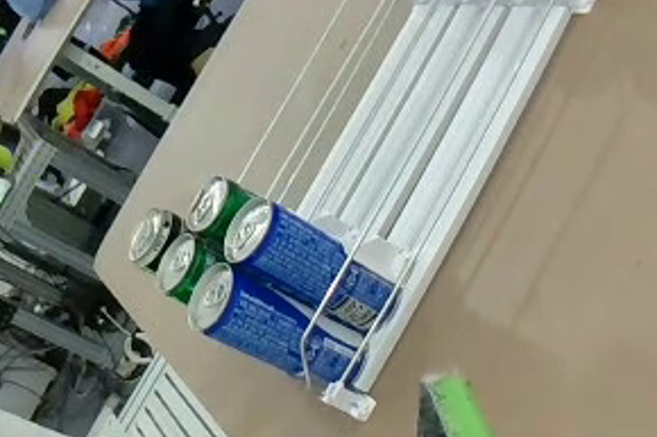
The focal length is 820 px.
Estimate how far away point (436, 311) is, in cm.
59.2
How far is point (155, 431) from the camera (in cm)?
111.8
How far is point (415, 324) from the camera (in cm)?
60.3
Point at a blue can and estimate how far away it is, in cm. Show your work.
Location: (282, 247)
Edge pixels: (233, 220), (381, 309)
Size in the image = sqrt((381 - 233)^2 + (309 - 220)^2) = 173 px
Physical size: about 12.9 cm
Depth = focal length * physical size / size in the image = 820 * 12.9 / 173 = 61.1 cm
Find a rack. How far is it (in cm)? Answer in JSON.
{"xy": [417, 134], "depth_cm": 70.6}
